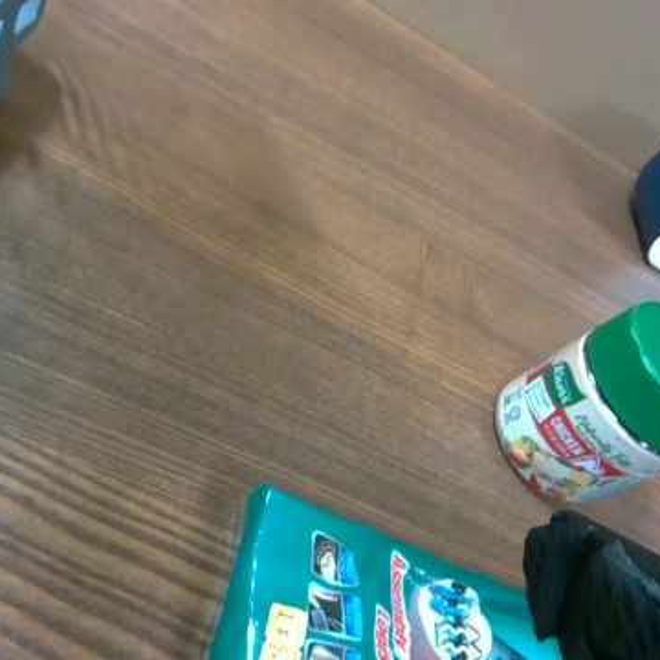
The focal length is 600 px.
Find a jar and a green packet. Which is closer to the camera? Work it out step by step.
Jar: pixel (631, 404), depth ~ 23.4 cm
Green packet: pixel (341, 594), depth ~ 19.5 cm
Compare the depths: 19.5 < 23.4
Answer: green packet
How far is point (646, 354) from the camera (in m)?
0.234
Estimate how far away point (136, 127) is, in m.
0.306
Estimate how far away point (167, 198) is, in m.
0.288
